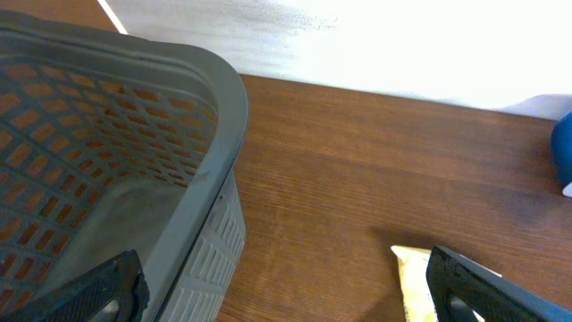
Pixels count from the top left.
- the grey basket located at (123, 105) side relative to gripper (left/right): left
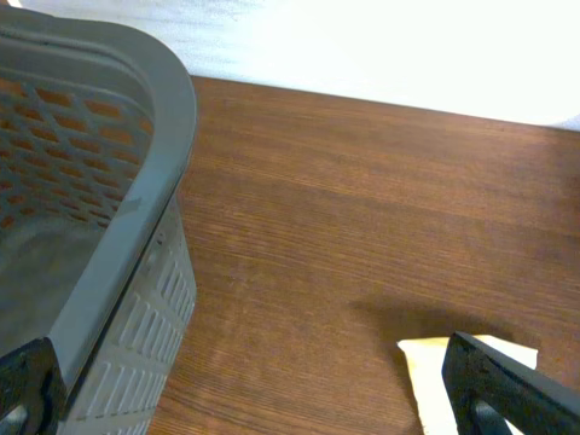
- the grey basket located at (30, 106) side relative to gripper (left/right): left
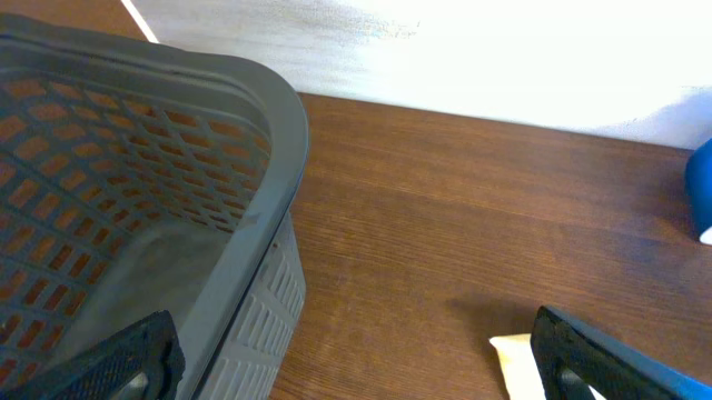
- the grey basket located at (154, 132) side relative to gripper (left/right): left
